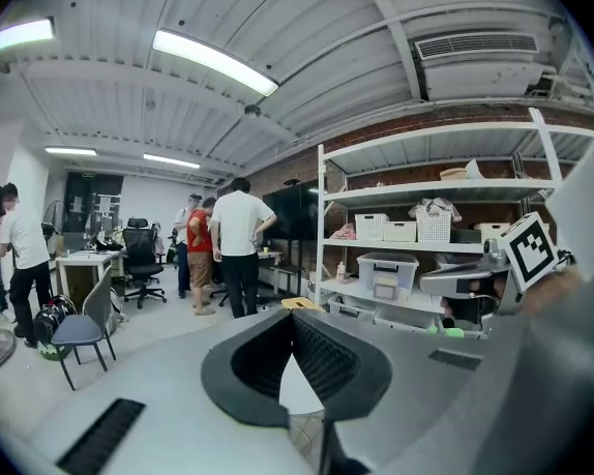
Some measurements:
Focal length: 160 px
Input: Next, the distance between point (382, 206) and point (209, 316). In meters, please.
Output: Close to 2.57 meters.
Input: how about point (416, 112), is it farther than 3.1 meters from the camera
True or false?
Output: false
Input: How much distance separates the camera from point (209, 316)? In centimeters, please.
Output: Somewhere near 177 centimeters.
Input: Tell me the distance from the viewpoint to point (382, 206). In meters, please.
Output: About 1.70 meters from the camera.
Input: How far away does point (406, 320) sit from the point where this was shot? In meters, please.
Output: Close to 1.10 meters.
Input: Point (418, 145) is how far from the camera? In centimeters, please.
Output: The depth is 109 centimeters.
